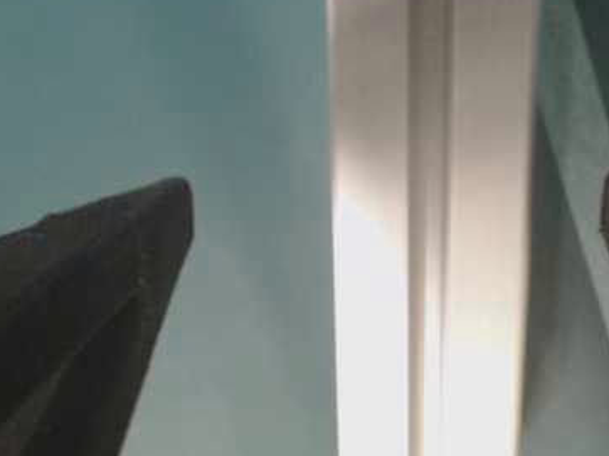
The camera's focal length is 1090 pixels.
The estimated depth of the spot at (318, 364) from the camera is 24.3 cm.
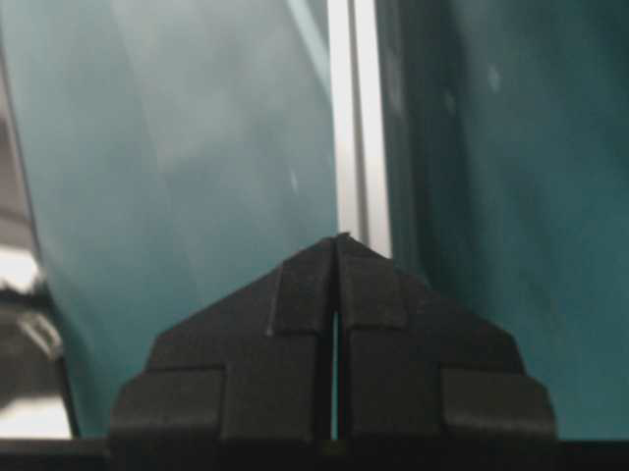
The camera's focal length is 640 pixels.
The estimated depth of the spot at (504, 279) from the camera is 36.3 cm.
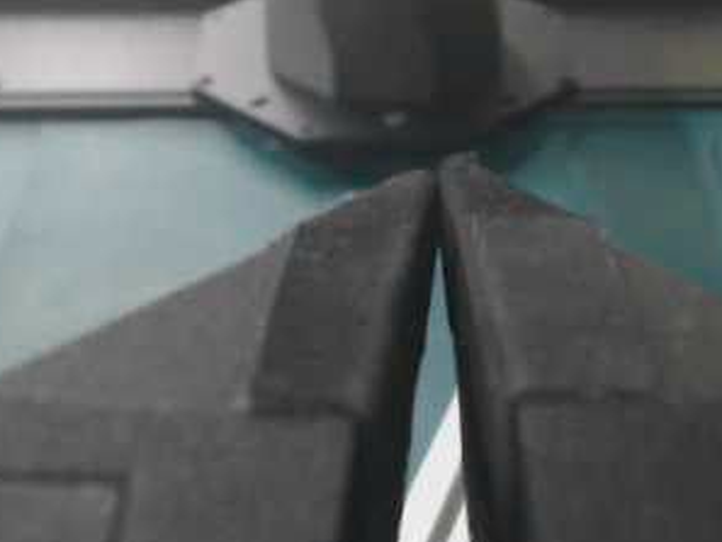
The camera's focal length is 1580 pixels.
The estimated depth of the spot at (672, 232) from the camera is 69.3 cm.
